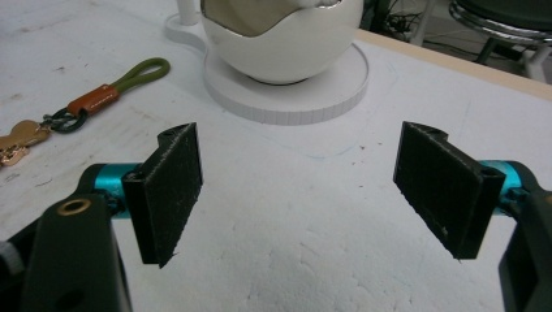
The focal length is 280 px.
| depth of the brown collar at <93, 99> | 24.0cm. |
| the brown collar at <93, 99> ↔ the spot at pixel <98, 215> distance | 21.9cm. |
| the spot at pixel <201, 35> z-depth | 31.9cm. |
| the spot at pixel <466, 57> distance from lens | 161.6cm. |
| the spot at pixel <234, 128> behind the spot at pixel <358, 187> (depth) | 3.8cm. |
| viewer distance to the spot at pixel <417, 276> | 15.9cm. |
